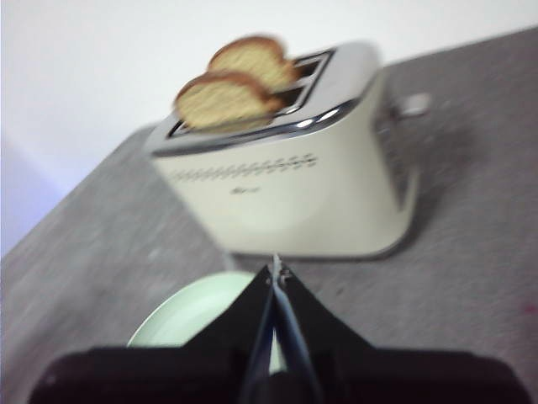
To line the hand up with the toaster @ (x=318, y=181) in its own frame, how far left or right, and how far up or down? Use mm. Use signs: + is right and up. (37, -30)
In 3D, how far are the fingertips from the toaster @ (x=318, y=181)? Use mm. 200
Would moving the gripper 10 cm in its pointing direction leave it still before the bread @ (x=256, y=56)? Yes.
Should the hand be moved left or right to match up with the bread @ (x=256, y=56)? left
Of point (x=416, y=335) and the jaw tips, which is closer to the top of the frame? The jaw tips.
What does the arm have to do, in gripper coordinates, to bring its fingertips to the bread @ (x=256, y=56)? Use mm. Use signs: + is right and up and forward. (-18, 69, 287)
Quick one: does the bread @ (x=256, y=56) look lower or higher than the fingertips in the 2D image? Higher.
